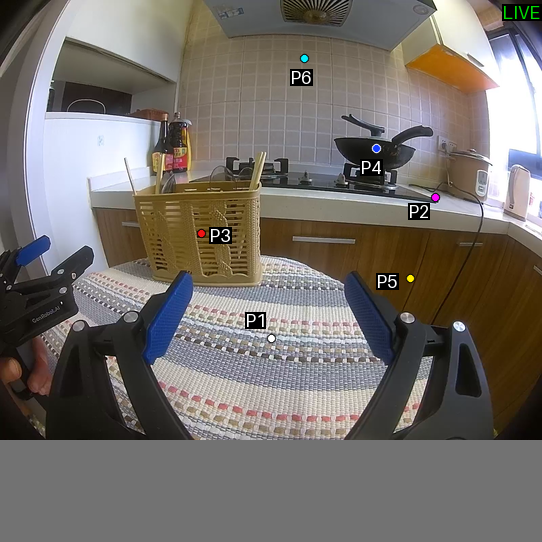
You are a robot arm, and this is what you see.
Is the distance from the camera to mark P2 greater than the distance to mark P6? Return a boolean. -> false
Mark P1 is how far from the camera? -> 21.0 cm
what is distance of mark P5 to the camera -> 47.8 cm
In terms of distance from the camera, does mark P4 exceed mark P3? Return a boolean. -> true
